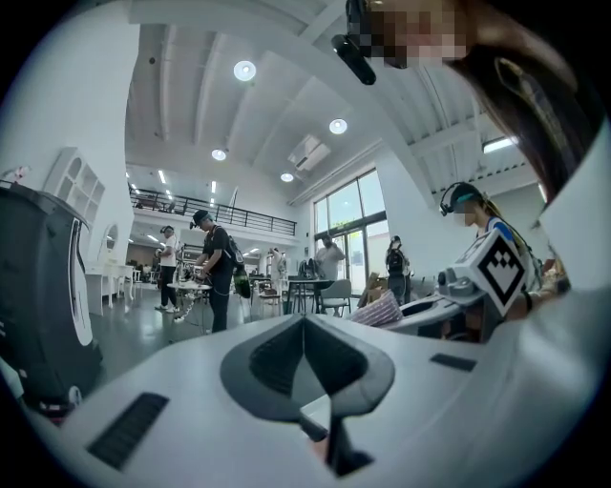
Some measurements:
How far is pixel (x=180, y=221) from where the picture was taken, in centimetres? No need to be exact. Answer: approximately 405 centimetres
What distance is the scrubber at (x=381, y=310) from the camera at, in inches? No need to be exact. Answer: approximately 6 inches
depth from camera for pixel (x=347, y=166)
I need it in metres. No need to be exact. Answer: approximately 4.45 metres
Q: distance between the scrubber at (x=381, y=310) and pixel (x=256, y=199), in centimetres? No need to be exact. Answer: approximately 677 centimetres
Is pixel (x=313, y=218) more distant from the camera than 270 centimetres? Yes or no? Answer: yes
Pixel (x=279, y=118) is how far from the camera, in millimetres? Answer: approximately 3557 millimetres
